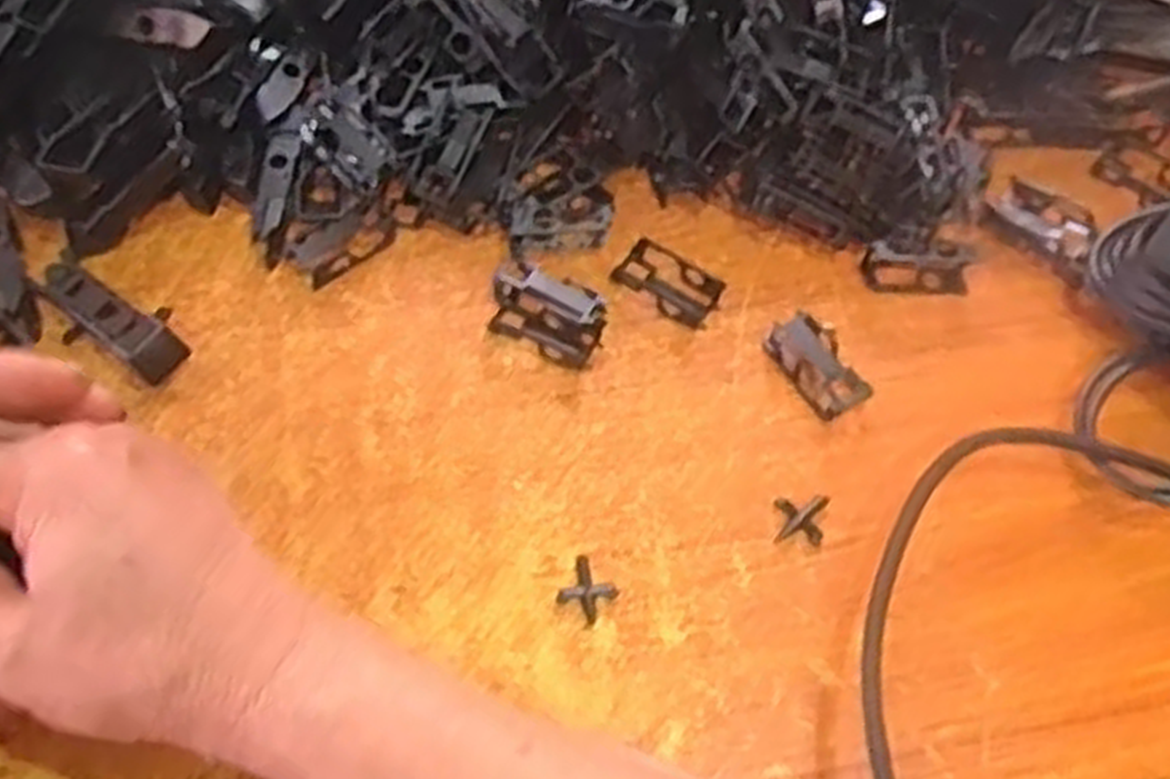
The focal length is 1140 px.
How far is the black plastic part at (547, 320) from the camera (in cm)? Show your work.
Endpoints: (491, 288), (601, 338)
Actual span: about 4.4 cm
Span in the image = sqrt((601 - 491)^2 + (338 - 288)^2) = 121 px
Depth = focal length * actual span / span in the image = 1140 * 4.4 / 121 = 41.5 cm
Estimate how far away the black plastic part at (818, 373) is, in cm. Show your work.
Endpoints: (781, 322), (851, 409)
Actual span: about 4.0 cm
Span in the image = sqrt((851 - 781)^2 + (409 - 322)^2) = 112 px
Depth = focal length * actual span / span in the image = 1140 * 4.0 / 112 = 40.7 cm
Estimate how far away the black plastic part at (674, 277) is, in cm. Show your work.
Endpoints: (627, 252), (716, 309)
Actual span: about 3.9 cm
Span in the image = sqrt((716 - 627)^2 + (309 - 252)^2) = 106 px
Depth = focal length * actual span / span in the image = 1140 * 3.9 / 106 = 41.9 cm
